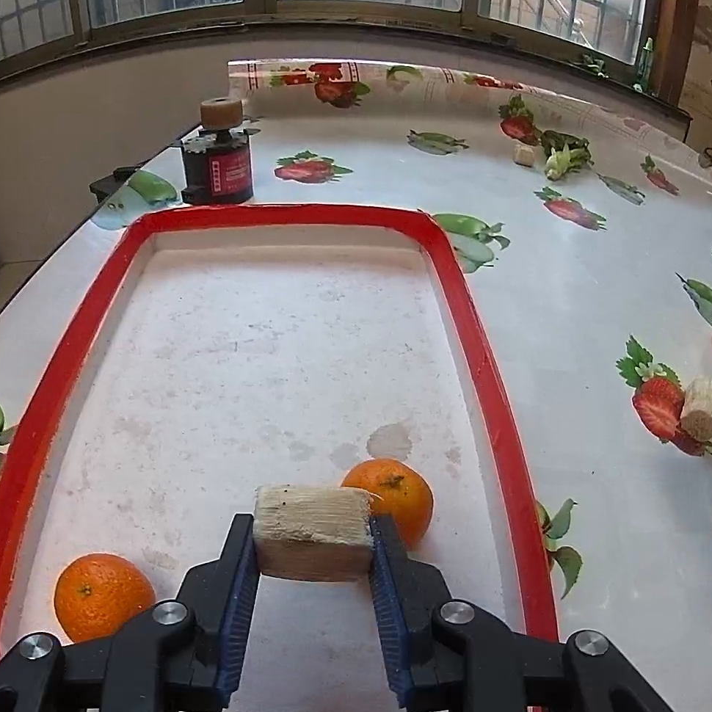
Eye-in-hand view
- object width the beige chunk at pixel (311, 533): 2.9 cm
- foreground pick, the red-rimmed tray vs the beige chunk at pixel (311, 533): the beige chunk
